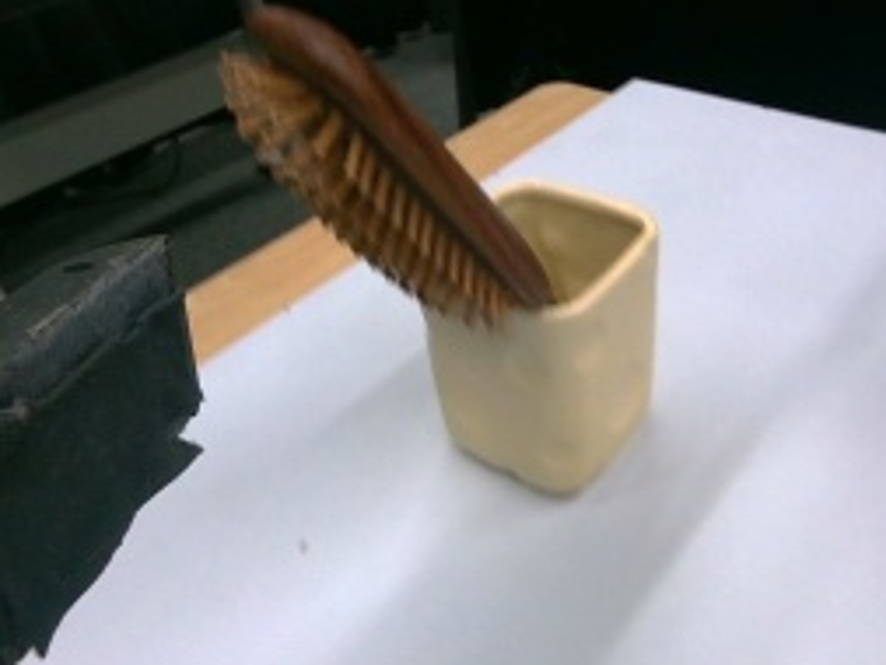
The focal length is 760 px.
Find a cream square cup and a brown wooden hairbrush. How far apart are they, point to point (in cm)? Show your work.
Cream square cup: at (551, 341), depth ≈ 27.9 cm
Brown wooden hairbrush: at (372, 166), depth ≈ 22.2 cm
Difference in the image plane ≈ 7.7 cm
Depth difference = 27.9 - 22.2 = 5.7 cm
Straight-line distance = sqrt(difference in the image plane^2 + depth difference^2) = sqrt(7.7^2 + 5.7^2) = 9.6 cm
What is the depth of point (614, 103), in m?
0.667
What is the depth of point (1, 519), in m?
0.060
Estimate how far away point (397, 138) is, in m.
0.219
